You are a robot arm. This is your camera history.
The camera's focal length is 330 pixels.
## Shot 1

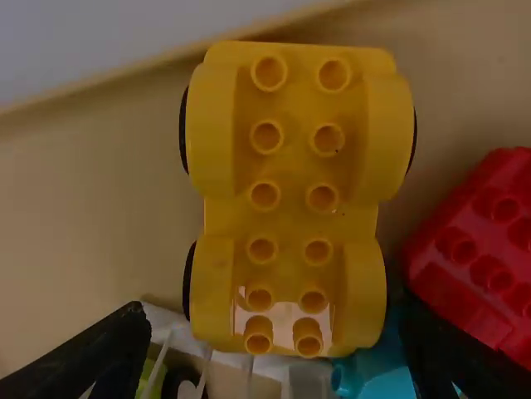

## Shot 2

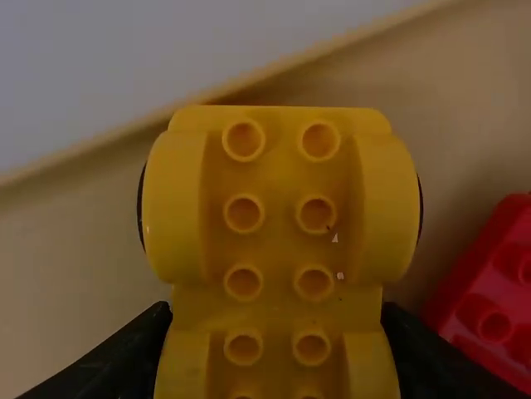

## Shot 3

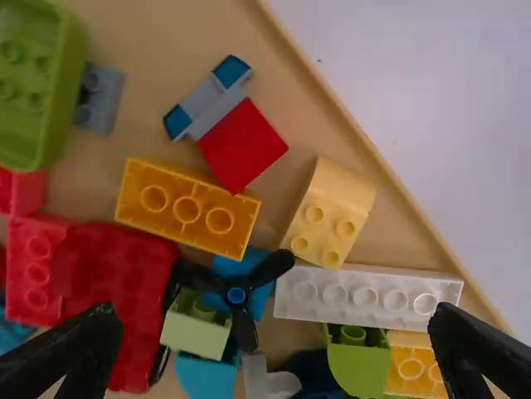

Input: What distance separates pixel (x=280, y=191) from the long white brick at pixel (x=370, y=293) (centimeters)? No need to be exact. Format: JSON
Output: {"answer_cm": 7}
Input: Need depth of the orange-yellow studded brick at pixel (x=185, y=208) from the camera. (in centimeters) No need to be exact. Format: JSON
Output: {"answer_cm": 16}
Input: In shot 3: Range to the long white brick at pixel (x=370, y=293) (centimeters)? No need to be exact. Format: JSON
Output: {"answer_cm": 17}
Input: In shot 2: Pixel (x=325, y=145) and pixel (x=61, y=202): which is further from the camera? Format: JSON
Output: {"answer": "pixel (x=61, y=202)"}
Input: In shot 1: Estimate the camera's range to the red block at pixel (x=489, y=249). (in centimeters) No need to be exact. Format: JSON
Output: {"answer_cm": 10}
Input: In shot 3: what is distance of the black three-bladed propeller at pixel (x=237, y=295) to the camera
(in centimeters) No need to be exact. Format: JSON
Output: {"answer_cm": 16}
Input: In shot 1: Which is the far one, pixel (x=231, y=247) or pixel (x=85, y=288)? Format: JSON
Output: {"answer": "pixel (x=85, y=288)"}
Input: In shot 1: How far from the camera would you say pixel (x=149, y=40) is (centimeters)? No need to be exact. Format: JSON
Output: {"answer_cm": 10}
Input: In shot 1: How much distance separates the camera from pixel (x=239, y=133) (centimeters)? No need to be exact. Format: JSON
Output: {"answer_cm": 9}
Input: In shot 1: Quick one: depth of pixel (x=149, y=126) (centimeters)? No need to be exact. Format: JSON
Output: {"answer_cm": 11}
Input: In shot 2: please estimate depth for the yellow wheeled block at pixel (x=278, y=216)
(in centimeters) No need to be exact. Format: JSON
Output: {"answer_cm": 7}
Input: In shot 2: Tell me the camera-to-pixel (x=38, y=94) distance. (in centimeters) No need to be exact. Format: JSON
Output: {"answer_cm": 9}
